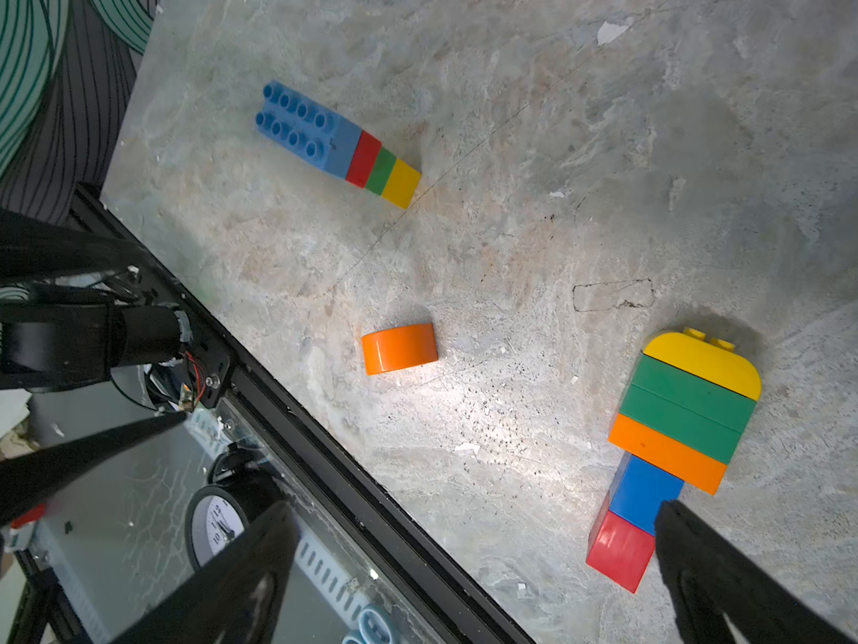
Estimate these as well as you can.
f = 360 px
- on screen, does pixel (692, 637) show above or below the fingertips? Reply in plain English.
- In the image, pixel (692, 637) is below the fingertips.
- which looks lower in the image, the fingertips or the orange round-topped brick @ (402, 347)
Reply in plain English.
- In the image, the fingertips appear lower than the orange round-topped brick @ (402, 347).
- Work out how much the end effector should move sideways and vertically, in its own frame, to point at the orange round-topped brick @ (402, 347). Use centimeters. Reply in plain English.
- Move the gripper 5.4 cm to the left and 6.3 cm down.
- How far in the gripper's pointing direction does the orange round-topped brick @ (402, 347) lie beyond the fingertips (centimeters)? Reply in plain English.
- 18.9 cm from the fingertips.
